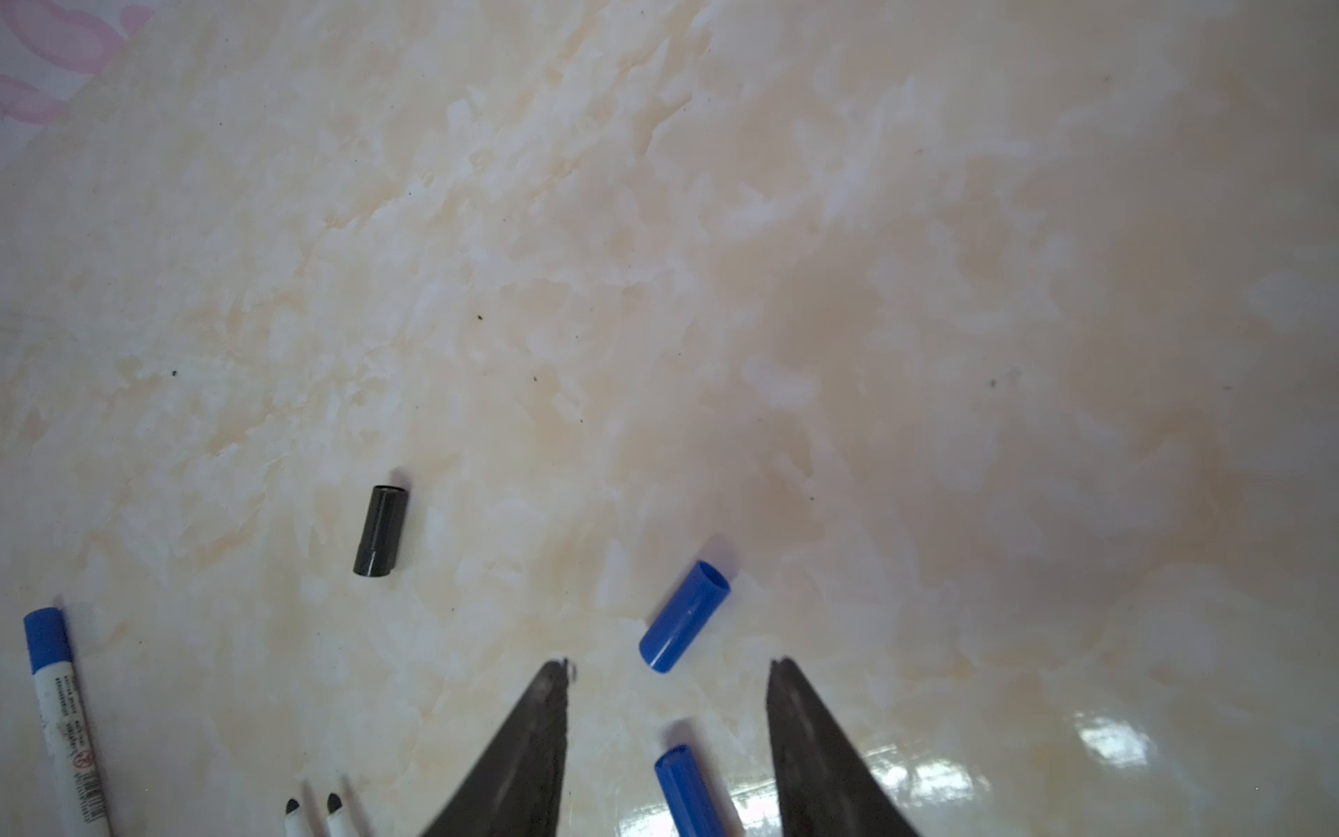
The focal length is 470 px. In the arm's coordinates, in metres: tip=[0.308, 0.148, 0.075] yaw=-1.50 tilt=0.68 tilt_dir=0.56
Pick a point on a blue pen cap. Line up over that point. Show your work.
Blue pen cap: at (704, 588)
Spot straight below the gripper: (731, 606)
Offset right in the picture ≈ -0.006 m
Offset up in the picture ≈ 0.006 m
Picture right, in the arm's axes = (cos(yaw), sin(yaw)) = (cos(-1.50), sin(-1.50)) = (0.071, -0.997)
Picture up, in the arm's axes = (-sin(yaw), cos(yaw)) = (0.997, 0.071)
Move = offset right × picture right + offset up × picture up = -0.006 × (0.071, -0.997) + 0.006 × (0.997, 0.071) = (0.006, 0.006) m
Target = tip + move = (0.308, 0.148) + (0.006, 0.006) = (0.314, 0.154) m
Length of the move = √(0.006² + 0.006²) = 0.008 m
Lined up to begin with (within 0.02 m)? 0.008 < 0.02, so yes
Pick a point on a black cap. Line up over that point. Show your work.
Black cap: at (383, 524)
Spot straight below the gripper: (731, 606)
Offset right in the picture ≈ -0.145 m
Offset up in the picture ≈ 0.022 m
Picture right, in the arm's axes = (cos(yaw), sin(yaw)) = (cos(-1.50), sin(-1.50)) = (0.071, -0.997)
Picture up, in the arm's axes = (-sin(yaw), cos(yaw)) = (0.997, 0.071)
Move = offset right × picture right + offset up × picture up = -0.145 × (0.071, -0.997) + 0.022 × (0.997, 0.071) = (0.012, 0.146) m
Target = tip + move = (0.308, 0.148) + (0.012, 0.146) = (0.320, 0.294) m
Length of the move = √(0.012² + 0.146²) = 0.146 m
Lined up to begin with (within 0.02 m)? 0.146 ≥ 0.02, so no
